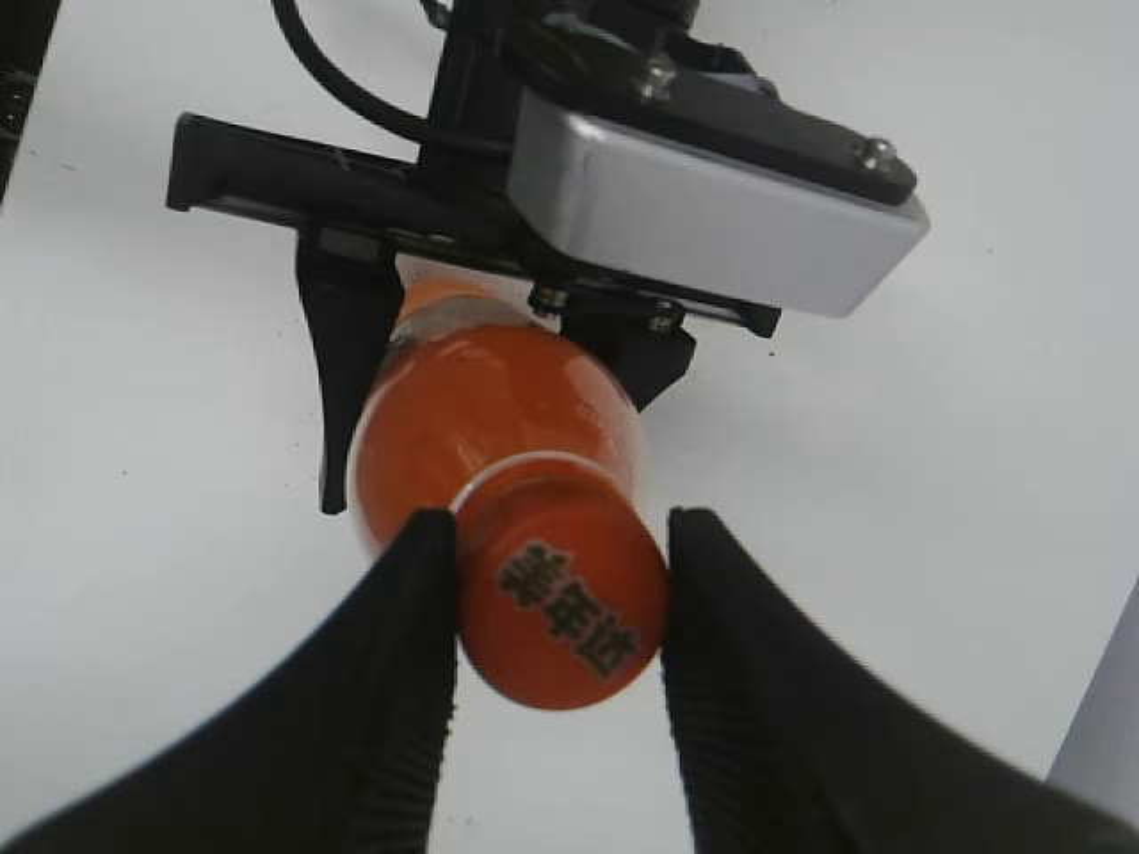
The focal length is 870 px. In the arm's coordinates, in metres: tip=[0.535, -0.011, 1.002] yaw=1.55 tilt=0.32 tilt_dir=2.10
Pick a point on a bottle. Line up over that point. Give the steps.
Bottle: pixel (495, 422)
Where the gripper would land: (565, 577)
Error right in the image ≈ -0.004 m
Error up in the image ≈ 0.015 m
Image right, in the arm's axes = (cos(yaw), sin(yaw)) = (cos(1.55), sin(1.55)) = (0.021, 1.000)
Image up, in the arm's axes = (-sin(yaw), cos(yaw)) = (-1.000, 0.021)
Move = error right * image right + error up * image up = -0.004 * (0.021, 1.000) + 0.015 * (-1.000, 0.021) = (-0.015, -0.004) m
Goal = tip + move = (0.535, -0.011) + (-0.015, -0.004) = (0.520, -0.015) m
Length of the move = sqrt((-0.015)^2 + (-0.004)^2) = 0.016 m
Lined up before the move (within 0.02 m)? 0.016 < 0.02, so yes
